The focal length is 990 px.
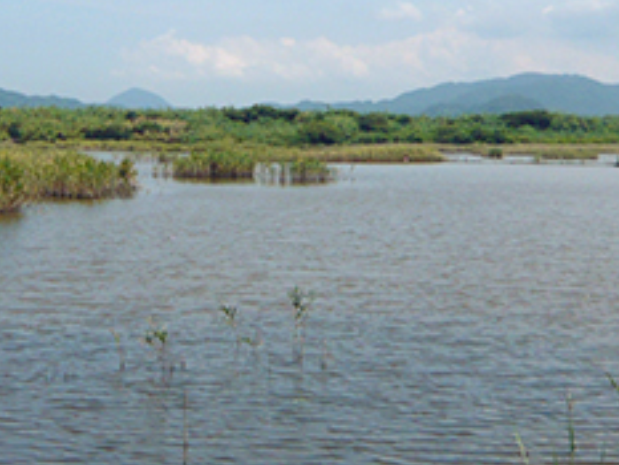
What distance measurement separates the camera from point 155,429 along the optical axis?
27.6ft

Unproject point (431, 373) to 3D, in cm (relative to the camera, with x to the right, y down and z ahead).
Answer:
(124, 146, 1059)

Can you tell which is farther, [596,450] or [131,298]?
[131,298]

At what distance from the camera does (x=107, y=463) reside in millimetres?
7484

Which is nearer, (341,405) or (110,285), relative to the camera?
(341,405)

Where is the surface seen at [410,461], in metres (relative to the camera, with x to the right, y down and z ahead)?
(0.76, 1.76, 7.84)

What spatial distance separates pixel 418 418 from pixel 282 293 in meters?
6.67

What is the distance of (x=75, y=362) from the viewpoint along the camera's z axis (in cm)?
1063

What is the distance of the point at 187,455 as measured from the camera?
7726 millimetres

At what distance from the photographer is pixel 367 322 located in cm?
1320

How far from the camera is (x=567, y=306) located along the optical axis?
14.7m

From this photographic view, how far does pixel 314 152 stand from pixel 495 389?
202ft

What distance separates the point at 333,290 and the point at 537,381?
5.61m

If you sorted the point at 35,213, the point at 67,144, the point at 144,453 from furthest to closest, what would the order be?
the point at 67,144, the point at 35,213, the point at 144,453

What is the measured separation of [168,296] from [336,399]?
586 centimetres

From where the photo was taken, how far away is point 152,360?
10.8 meters

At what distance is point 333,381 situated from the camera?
1020 centimetres

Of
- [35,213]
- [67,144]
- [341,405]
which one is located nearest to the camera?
[341,405]

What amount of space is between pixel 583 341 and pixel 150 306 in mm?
5715

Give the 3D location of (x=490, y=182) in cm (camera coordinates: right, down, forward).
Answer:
(819, -235, 4699)

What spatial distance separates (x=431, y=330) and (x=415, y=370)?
2.12 metres

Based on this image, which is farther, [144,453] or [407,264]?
[407,264]

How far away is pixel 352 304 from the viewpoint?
1453 centimetres
